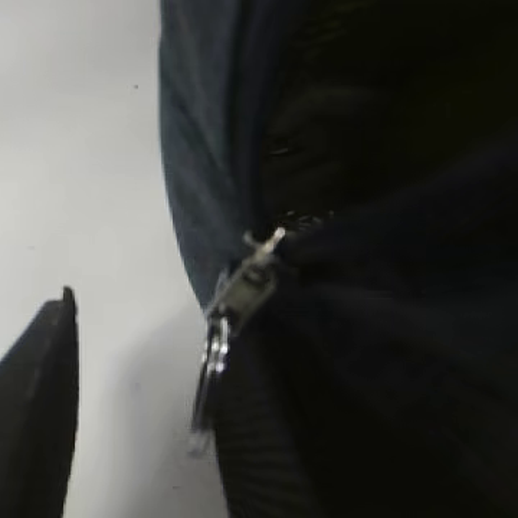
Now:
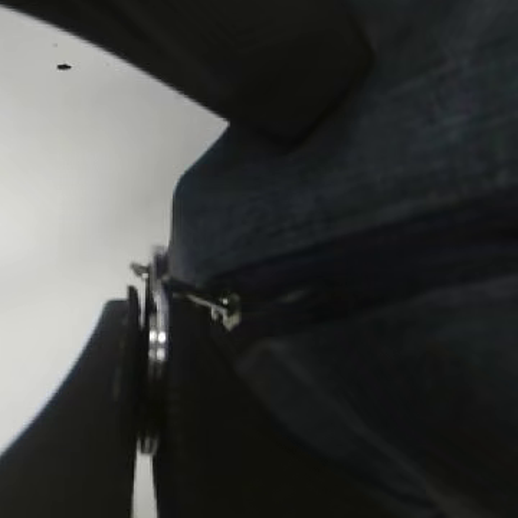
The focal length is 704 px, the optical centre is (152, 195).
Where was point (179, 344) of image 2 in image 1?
on the gripper
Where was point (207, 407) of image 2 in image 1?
on the gripper
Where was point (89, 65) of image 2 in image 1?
out of view
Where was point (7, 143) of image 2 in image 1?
out of view
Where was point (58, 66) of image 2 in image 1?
out of view
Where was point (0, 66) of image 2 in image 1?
out of view
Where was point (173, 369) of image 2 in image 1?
on the gripper
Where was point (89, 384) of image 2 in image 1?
on the gripper
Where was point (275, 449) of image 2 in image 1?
on the gripper
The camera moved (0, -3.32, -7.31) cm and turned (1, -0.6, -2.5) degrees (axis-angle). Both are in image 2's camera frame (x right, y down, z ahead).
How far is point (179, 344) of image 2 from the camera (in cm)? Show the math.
In image 1: it moves with the camera, so can't triangulate
Estimated depth: about 10.1 cm
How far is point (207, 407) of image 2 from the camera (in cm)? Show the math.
In image 1: it moves with the camera, so can't triangulate
Estimated depth: about 8.5 cm
